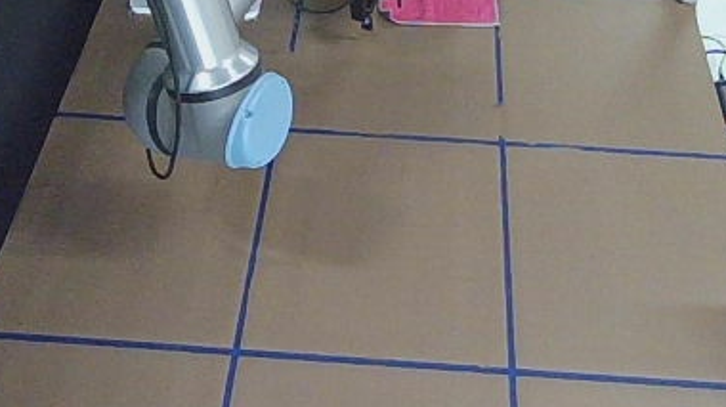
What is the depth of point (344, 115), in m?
1.272
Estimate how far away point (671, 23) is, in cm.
140.5
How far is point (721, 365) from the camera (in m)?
1.011
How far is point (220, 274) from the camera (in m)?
1.093
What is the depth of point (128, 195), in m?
1.179
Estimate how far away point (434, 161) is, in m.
1.216
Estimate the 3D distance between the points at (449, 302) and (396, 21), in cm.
59.8
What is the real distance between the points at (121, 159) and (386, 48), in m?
0.528
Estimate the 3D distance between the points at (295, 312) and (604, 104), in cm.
67.6
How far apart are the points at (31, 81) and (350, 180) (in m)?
0.672
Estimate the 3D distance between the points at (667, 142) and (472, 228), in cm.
39.4
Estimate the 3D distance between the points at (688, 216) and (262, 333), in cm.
70.7
